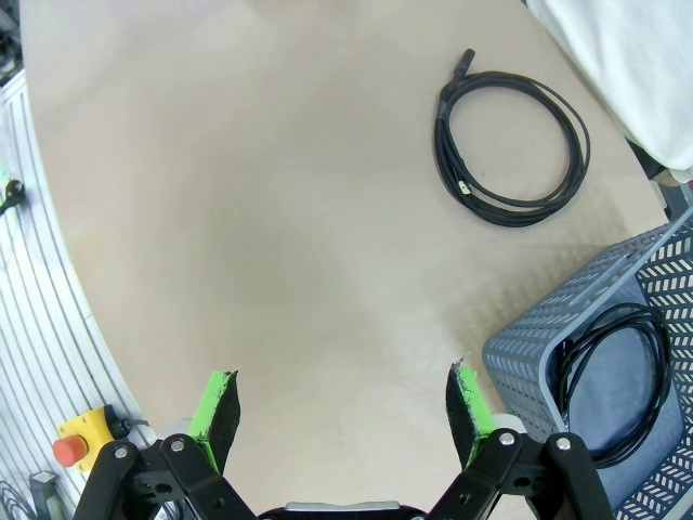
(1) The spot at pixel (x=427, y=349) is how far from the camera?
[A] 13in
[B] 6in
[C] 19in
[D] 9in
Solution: A
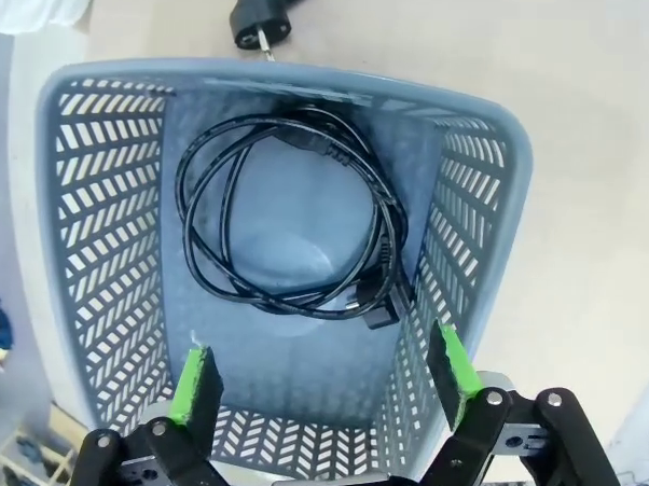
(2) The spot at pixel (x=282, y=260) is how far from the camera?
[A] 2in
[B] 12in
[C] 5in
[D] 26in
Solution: B
